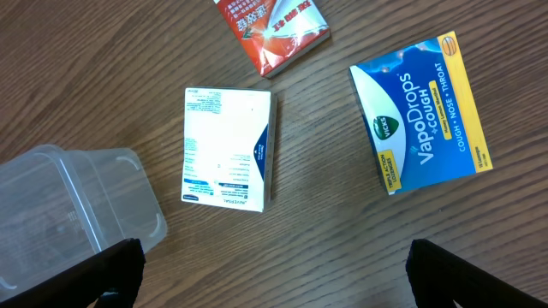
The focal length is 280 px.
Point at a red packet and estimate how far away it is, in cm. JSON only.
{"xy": [280, 26], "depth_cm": 23.4}
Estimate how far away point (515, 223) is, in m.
0.237
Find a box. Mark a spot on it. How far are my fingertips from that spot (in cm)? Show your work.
Where the fingertips would meet: at (270, 254), depth ≈ 9.5 cm
Box: at (423, 125), depth ≈ 21.9 cm
Forward = object depth - fingertip depth = 21.9 - 9.5 = 12.4 cm
Right of the fingertips ≈ 12.1 cm
Down from the fingertips ≈ -5.7 cm
Distance = √(forward² + right² + down²) = √(12.4² + 12.1² + (-5.7)²) = 18.2 cm
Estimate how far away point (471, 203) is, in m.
0.244
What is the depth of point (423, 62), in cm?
21.6
